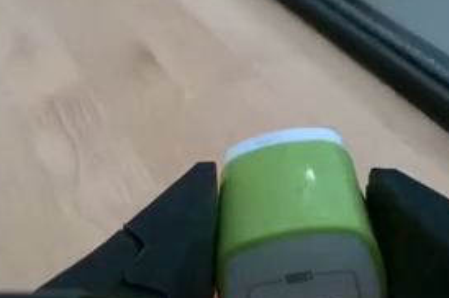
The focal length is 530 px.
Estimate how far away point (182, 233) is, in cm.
7.3
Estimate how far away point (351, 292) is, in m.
0.086
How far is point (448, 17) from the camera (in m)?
2.046
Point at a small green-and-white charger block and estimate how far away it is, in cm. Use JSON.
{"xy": [295, 231], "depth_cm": 8.3}
